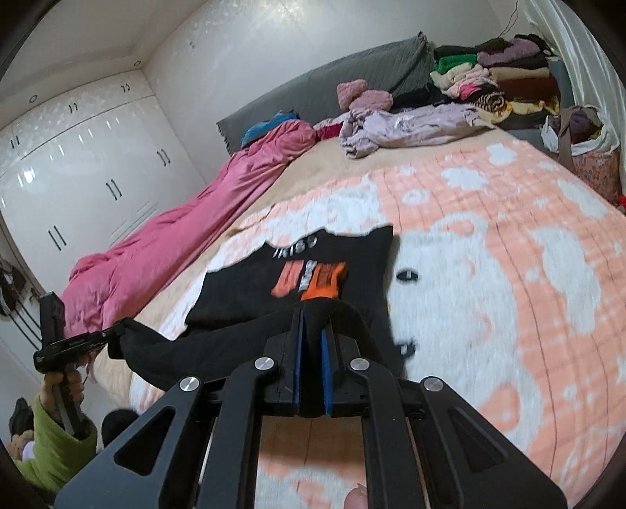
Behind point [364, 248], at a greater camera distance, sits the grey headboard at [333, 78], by 123.8 cm.
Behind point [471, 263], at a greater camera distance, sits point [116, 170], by 147.9 cm.
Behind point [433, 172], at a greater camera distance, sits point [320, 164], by 54.6 cm.
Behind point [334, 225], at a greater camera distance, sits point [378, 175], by 12.3 cm.
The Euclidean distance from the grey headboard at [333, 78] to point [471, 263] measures 201.7 cm.
